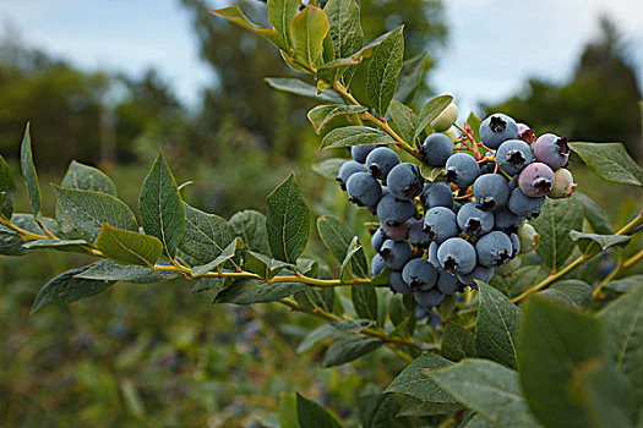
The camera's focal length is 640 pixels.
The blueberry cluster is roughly eighty-six millimetres across.
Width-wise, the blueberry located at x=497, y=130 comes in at fifteen millimetres.
